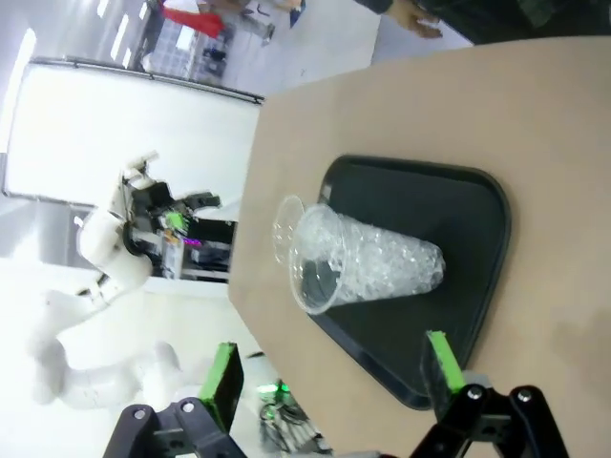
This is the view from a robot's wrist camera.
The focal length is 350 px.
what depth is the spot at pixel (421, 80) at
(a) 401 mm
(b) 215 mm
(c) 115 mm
a
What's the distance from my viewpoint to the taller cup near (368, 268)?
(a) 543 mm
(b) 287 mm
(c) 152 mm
b
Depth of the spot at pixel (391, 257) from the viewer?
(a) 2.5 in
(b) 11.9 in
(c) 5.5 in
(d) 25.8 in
b
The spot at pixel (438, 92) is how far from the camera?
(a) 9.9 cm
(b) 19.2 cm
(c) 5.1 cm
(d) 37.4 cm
d
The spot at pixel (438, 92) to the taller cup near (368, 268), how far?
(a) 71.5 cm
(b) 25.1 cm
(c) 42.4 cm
b
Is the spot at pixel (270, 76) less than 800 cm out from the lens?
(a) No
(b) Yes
b
